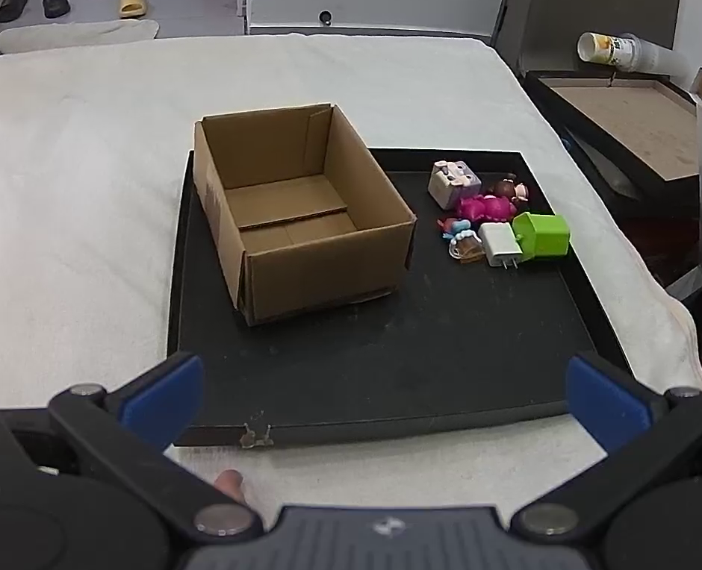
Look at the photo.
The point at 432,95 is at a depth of 0.812m.
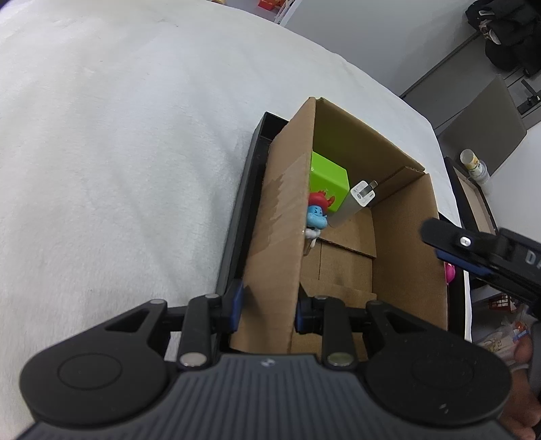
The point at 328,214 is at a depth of 0.248m.
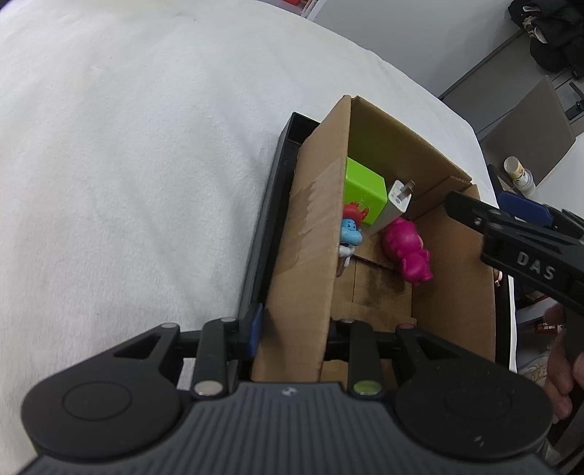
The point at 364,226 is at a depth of 0.240m.
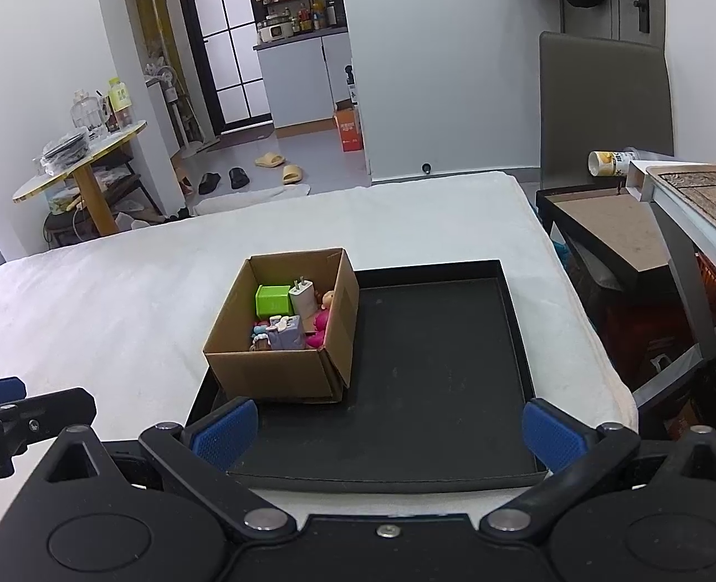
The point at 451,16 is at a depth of 1.416m.
